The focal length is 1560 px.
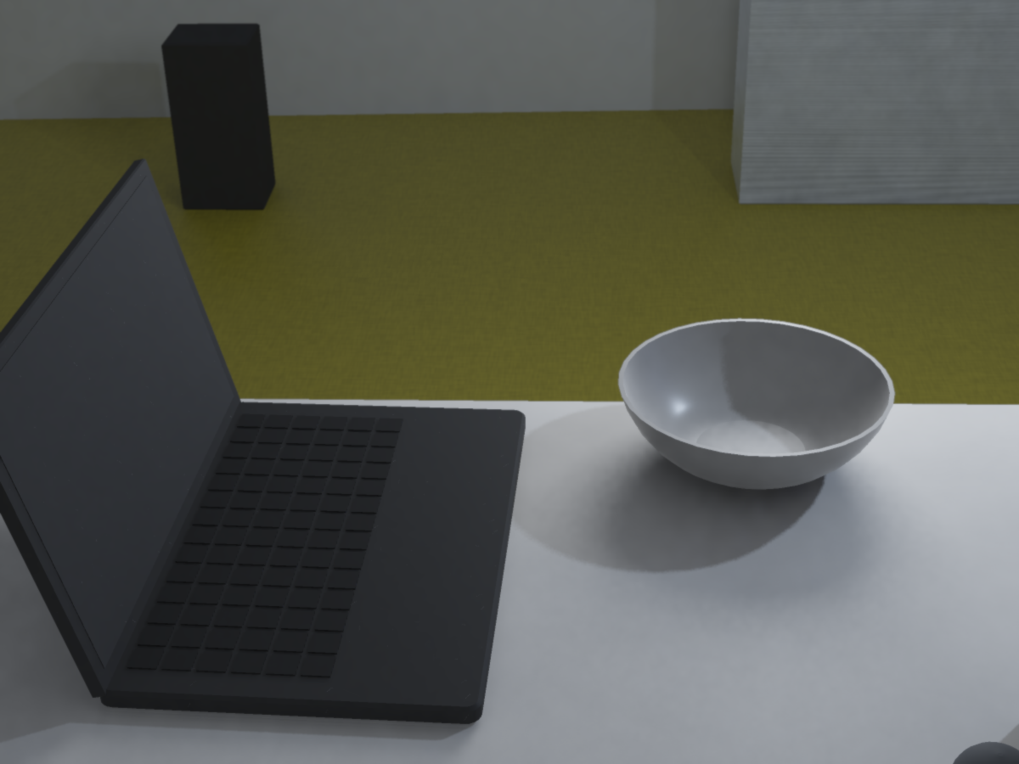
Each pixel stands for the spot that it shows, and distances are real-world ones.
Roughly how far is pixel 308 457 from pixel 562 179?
2.18 m

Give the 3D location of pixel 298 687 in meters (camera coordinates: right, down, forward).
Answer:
(-0.112, 0.161, 0.822)

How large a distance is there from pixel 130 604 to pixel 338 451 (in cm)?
20.1

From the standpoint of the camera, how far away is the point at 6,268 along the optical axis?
2825 millimetres

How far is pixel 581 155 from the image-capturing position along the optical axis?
10.641ft

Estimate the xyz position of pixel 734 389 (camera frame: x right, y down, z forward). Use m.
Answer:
(0.155, 0.005, 1.076)

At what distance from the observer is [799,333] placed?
1.07 meters

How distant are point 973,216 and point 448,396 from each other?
116.4 cm

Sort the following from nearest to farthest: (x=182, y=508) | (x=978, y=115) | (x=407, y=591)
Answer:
(x=407, y=591) < (x=182, y=508) < (x=978, y=115)

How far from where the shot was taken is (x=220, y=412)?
3.415ft

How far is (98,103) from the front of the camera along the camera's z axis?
3.47 m

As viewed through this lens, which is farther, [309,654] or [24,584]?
[24,584]

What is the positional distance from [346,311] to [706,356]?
1.63 metres

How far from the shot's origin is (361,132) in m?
3.39

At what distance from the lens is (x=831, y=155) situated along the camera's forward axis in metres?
2.95

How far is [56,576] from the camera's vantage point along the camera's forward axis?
2.604 feet

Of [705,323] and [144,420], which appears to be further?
[705,323]
